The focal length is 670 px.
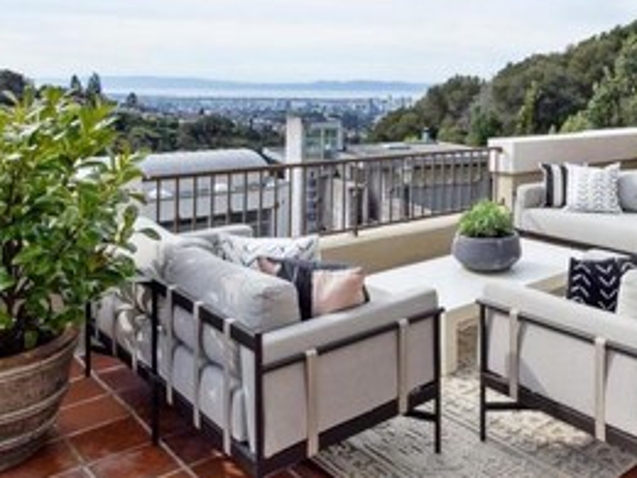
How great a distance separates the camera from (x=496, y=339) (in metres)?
2.96

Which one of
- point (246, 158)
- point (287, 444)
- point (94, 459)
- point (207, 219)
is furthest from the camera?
point (246, 158)

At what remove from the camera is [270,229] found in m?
6.15

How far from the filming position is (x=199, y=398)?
2.93 metres

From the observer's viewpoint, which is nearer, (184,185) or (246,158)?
(184,185)

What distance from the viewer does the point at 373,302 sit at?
9.34ft

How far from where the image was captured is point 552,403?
9.02ft

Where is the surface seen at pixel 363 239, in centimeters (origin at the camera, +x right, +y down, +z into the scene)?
(41, -2, 558)

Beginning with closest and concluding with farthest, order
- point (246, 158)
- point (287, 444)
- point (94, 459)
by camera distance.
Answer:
point (287, 444) → point (94, 459) → point (246, 158)

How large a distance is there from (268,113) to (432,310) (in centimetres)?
626

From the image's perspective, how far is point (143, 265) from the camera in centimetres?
347

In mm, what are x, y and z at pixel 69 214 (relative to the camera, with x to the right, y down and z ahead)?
(-971, -130, 3052)

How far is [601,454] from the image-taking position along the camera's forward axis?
114 inches

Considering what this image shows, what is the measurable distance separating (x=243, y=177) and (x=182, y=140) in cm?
318

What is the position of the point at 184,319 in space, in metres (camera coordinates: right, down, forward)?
(-0.50, 0.31, 3.01)

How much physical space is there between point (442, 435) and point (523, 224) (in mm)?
3201

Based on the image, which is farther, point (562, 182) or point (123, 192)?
point (562, 182)

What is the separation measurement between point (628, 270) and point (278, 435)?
1500mm

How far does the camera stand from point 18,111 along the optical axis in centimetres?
322

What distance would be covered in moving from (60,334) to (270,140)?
17.7ft

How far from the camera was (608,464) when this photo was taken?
9.21 feet

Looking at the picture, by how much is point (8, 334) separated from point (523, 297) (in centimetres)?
221
